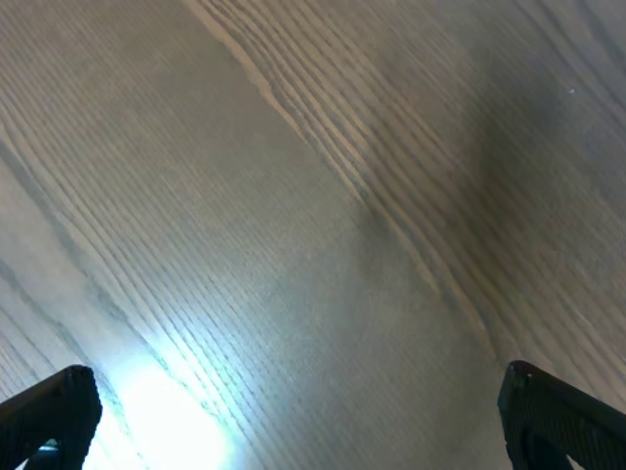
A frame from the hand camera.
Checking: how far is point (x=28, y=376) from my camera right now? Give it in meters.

0.307

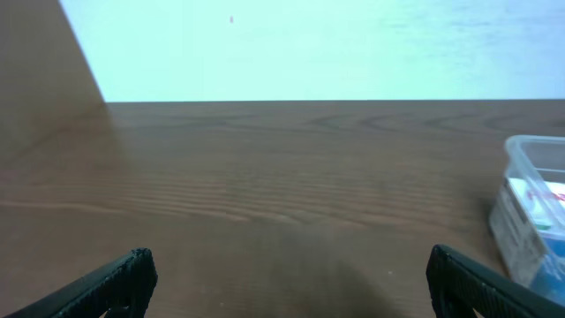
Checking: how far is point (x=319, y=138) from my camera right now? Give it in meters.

0.478

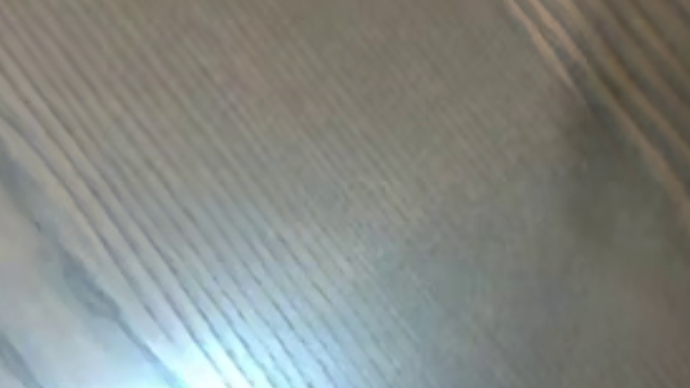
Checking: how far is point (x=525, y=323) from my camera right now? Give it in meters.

0.313

